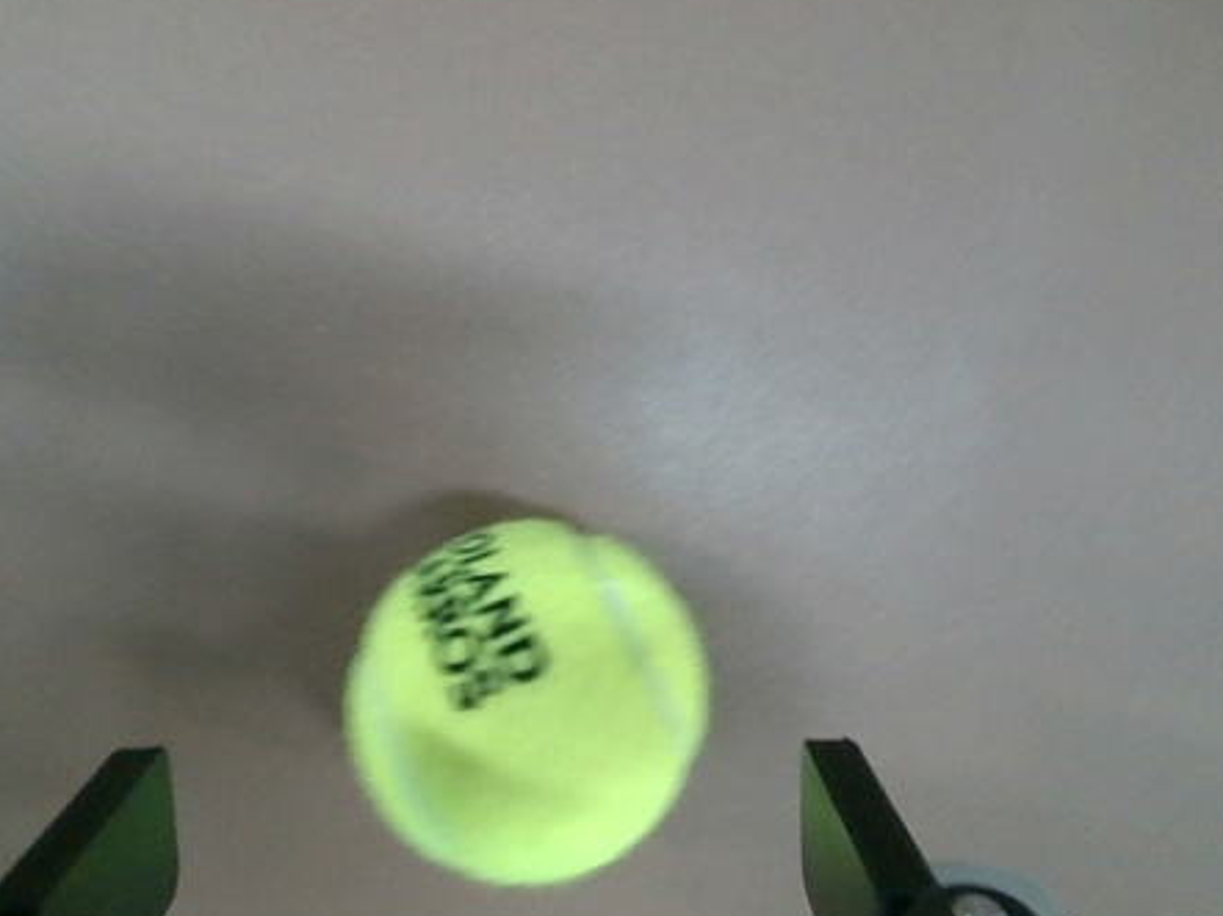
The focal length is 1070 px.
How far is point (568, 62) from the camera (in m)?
0.240
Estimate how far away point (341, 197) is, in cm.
23.8
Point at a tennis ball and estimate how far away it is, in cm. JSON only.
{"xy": [527, 690], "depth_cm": 18.2}
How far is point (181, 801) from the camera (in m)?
0.238
